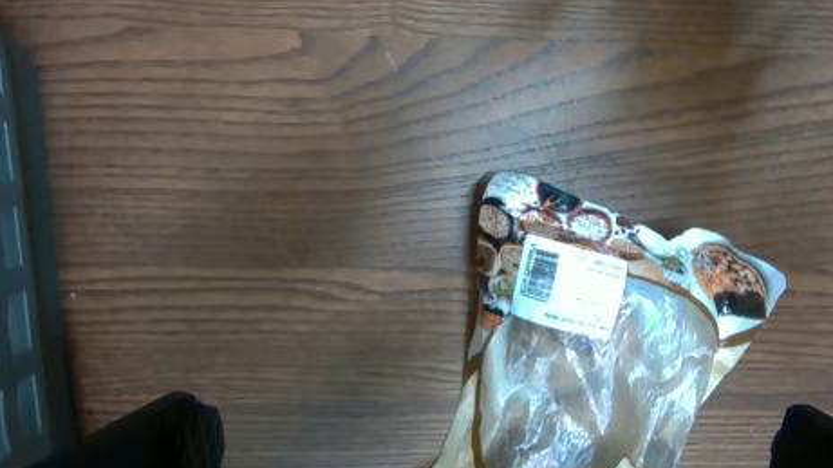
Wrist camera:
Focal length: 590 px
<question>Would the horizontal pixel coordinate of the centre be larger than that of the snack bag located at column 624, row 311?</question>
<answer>no</answer>
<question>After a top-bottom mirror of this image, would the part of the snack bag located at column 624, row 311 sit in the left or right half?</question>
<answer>right</answer>
